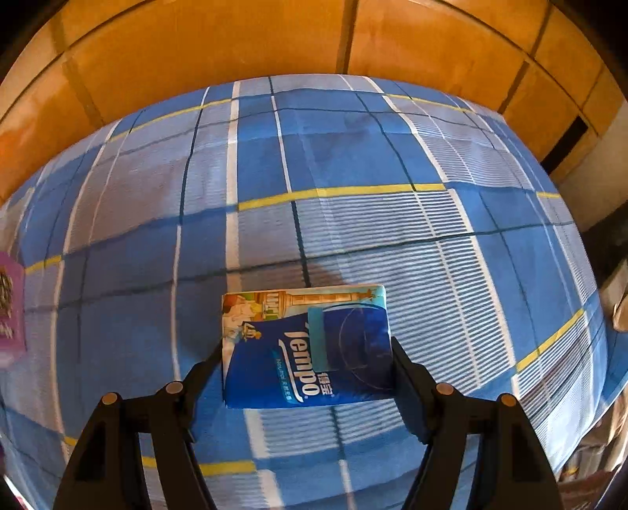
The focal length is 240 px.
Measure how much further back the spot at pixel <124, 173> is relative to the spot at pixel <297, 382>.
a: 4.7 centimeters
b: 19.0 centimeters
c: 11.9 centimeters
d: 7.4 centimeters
d: 7.4 centimeters
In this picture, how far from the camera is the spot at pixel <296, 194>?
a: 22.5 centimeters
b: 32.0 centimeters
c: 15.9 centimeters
c: 15.9 centimeters
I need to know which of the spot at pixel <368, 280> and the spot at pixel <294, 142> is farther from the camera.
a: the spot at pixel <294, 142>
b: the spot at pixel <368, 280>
a: the spot at pixel <294, 142>
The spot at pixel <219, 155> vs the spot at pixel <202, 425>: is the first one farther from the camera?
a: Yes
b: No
a: Yes
